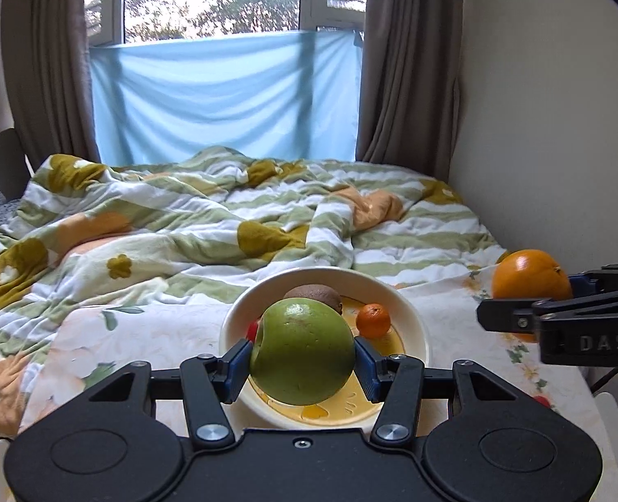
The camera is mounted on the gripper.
camera depth of the point at 204,87: 117.9 cm
camera depth of the point at 92,240: 67.9 cm
camera depth of the point at 89,85: 91.7 cm
camera depth of the point at 323,228: 70.7 cm
camera depth of the point at 95,396: 6.7 cm
